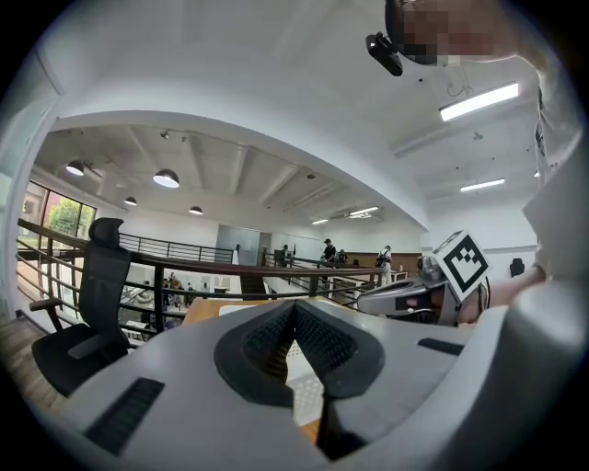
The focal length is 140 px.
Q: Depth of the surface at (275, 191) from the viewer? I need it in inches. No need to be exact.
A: 209 inches
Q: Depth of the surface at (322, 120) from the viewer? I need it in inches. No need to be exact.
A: 61 inches
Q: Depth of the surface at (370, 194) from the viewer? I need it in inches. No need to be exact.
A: 78 inches
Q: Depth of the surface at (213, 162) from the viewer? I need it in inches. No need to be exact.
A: 150 inches
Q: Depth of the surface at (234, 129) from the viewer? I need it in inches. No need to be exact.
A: 40 inches
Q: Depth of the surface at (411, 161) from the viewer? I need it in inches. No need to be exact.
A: 100 inches
